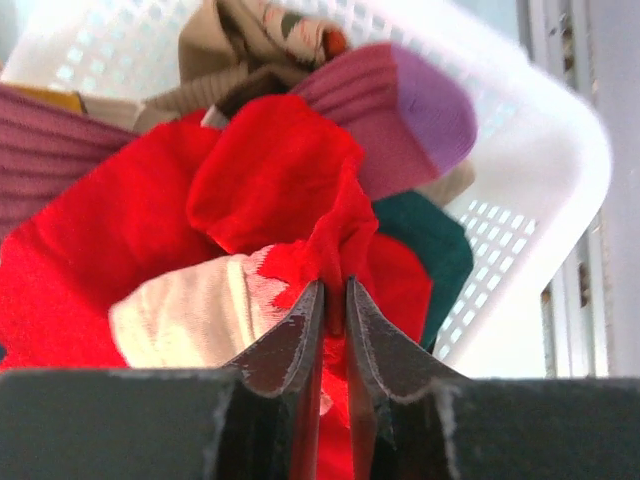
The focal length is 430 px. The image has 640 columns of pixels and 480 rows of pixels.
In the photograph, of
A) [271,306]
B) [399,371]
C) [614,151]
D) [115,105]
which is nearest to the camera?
[399,371]

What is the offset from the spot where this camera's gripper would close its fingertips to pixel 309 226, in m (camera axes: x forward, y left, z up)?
(0.039, 0.009, 0.023)

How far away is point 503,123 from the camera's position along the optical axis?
20.1 cm

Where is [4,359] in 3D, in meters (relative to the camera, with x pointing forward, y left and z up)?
(0.199, 0.142, -0.054)

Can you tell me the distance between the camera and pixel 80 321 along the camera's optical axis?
0.185 meters

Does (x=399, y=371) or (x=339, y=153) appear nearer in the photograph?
(x=399, y=371)

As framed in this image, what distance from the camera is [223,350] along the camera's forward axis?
0.548 feet

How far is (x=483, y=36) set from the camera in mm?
178

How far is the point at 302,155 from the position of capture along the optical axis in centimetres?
19.3

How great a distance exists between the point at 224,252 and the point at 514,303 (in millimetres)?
131

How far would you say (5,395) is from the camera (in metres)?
0.034

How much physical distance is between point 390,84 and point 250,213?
0.095 m

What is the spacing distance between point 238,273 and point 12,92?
124 mm

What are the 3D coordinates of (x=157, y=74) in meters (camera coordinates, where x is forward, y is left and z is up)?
(0.269, 0.100, 0.102)

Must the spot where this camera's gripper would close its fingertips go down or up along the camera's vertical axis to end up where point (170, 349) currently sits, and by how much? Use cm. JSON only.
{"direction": "down", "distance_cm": 2.5}

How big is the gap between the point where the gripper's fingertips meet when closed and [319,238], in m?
0.018

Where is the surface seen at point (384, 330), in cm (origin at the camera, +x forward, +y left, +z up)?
(9.7, -1.5, -2.0)

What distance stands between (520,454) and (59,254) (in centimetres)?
19.2

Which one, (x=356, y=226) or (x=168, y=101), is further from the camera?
(x=168, y=101)

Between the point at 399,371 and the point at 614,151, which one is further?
the point at 614,151

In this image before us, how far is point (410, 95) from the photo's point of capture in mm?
210

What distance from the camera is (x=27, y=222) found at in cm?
17.8

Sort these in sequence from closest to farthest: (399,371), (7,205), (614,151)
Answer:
(399,371) < (7,205) < (614,151)

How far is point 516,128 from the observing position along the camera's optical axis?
7.85 inches

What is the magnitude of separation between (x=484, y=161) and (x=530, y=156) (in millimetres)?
33

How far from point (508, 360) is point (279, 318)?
0.202 metres

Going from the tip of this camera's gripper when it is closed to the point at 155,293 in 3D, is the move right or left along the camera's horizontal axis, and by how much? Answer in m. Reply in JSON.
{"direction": "left", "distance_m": 0.071}
